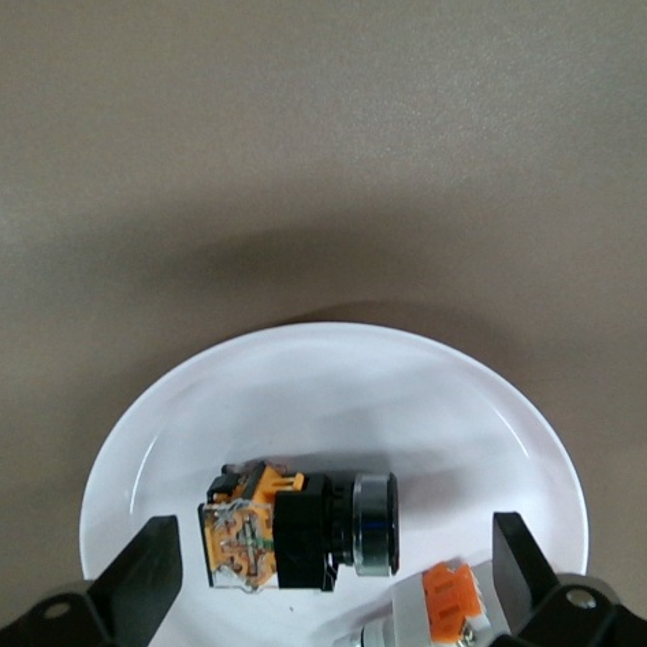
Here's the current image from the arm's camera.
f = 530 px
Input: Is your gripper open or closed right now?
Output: It's open.
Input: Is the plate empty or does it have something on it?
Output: The plate has something on it.
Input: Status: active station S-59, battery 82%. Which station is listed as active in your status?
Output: Station S-59.
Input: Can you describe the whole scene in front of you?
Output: I see a round white plate on a plain brownish-grey surface, with my two black gripper fingers reaching in from the bottom corners. A black and orange component with a clear housing and a silver ring lies on its side on the plate. Near the bottom edge there is also a grey or white part with a bright orange piece, partly cut off by the frame.
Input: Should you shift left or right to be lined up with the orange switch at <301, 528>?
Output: left
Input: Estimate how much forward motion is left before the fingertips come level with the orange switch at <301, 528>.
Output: 0.6 inches
